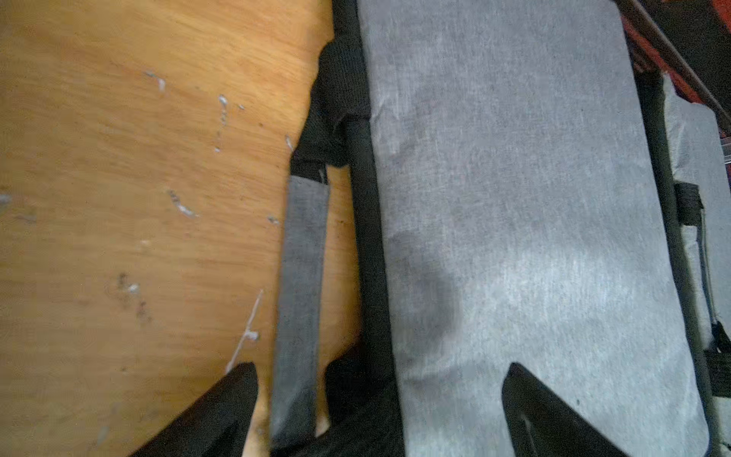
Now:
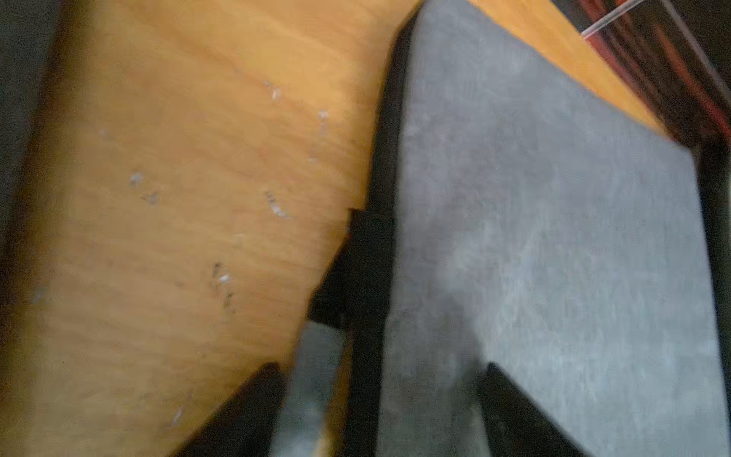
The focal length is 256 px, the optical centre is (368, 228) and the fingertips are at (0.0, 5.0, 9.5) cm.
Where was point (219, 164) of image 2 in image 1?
[105, 170]
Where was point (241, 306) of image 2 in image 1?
[158, 313]
